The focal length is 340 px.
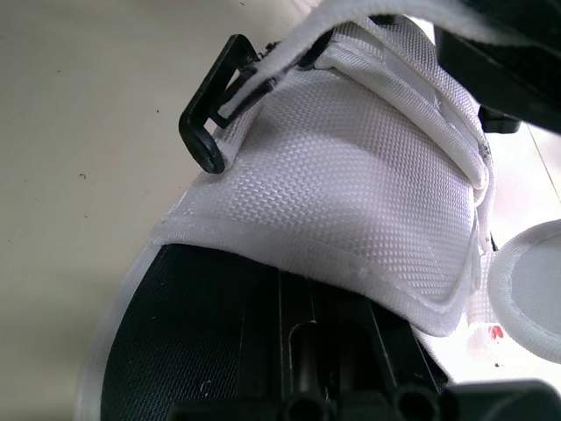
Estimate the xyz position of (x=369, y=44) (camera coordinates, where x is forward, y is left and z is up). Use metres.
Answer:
(0.075, -0.019, 0.037)

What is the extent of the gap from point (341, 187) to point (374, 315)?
24 millimetres

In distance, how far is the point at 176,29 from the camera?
137 mm

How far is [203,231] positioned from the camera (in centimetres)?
7.0

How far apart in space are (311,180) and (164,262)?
4.3cm

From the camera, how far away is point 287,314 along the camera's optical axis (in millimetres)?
61

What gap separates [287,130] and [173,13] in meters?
0.11

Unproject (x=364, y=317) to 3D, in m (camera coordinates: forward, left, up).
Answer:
(0.060, -0.015, -0.019)

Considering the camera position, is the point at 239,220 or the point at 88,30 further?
the point at 88,30

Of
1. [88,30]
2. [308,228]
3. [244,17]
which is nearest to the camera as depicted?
[308,228]

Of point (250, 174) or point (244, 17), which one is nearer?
point (250, 174)

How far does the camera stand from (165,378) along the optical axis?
7.9cm

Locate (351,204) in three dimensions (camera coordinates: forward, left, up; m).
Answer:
(0.063, -0.013, 0.001)

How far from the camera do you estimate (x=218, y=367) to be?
80mm

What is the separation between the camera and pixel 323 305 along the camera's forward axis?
6.2cm

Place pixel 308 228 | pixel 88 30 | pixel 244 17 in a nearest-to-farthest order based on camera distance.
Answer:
pixel 308 228 → pixel 88 30 → pixel 244 17

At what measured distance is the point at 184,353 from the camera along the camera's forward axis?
0.265 ft

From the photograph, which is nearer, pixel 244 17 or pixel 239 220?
pixel 239 220

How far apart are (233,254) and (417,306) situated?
0.133ft

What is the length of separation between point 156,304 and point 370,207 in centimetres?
5.4

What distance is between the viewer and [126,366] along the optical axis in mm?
78

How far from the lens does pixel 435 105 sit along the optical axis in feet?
0.26

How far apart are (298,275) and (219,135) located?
0.104 feet
